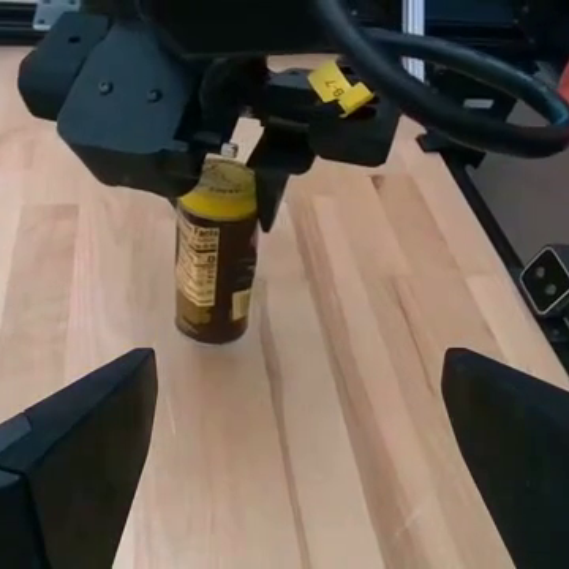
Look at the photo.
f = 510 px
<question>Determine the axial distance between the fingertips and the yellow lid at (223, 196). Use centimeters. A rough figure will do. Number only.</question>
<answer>18</answer>
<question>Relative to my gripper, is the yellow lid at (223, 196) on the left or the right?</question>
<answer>left</answer>
